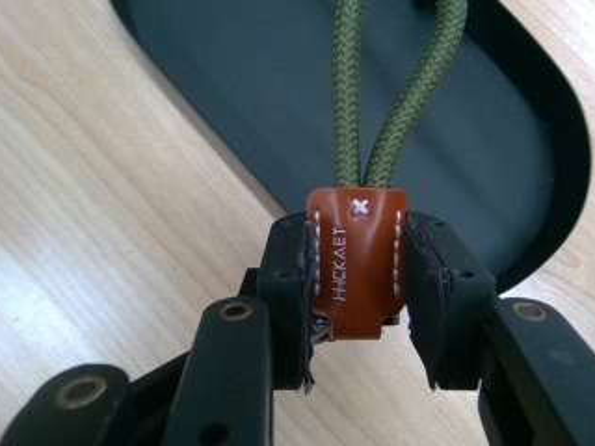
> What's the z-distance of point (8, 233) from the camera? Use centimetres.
23.4 cm
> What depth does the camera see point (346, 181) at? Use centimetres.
9.9 cm
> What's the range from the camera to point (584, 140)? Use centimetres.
19.1 cm
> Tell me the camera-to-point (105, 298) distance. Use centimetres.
22.8 cm
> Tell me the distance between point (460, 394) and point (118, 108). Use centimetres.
24.8 cm
